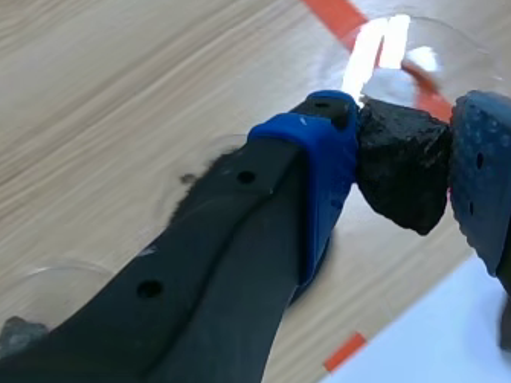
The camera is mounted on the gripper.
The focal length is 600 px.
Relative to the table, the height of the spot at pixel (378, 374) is 0.0 centimetres.
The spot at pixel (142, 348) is 20.1 centimetres above the table.
